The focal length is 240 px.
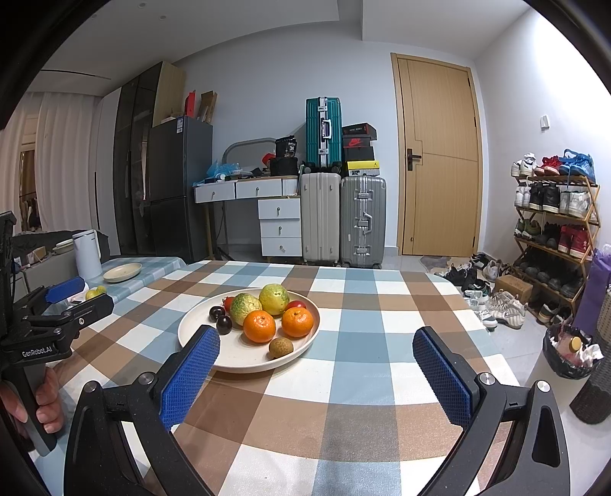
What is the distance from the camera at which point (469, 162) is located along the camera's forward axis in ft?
6.119

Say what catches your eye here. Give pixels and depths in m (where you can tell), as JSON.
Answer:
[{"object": "empty cream plate", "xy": [122, 272], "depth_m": 0.739}, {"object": "bin", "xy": [573, 355]}, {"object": "shoe rack", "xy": [553, 228]}, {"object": "small brown fruit", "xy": [281, 347], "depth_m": 0.248}]

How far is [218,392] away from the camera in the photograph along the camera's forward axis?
20.2cm

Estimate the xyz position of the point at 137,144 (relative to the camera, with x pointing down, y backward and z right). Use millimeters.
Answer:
(-1328, -1768, -1982)

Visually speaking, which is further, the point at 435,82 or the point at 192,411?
the point at 435,82

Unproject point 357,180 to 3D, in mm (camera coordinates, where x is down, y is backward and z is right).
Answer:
(-617, -1638, 303)

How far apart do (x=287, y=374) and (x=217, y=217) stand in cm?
236.0

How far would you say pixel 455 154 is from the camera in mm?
1868

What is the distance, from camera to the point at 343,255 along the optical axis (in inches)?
72.56

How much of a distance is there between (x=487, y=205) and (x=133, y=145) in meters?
3.958

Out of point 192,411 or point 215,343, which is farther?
point 192,411

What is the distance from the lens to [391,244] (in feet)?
7.430

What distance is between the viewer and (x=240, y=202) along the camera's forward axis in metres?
2.252

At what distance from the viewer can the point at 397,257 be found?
7.190ft

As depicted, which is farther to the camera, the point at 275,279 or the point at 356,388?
the point at 275,279

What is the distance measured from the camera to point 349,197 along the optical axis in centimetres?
168.5

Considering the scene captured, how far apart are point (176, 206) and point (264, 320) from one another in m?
2.086

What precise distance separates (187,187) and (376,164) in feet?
5.426
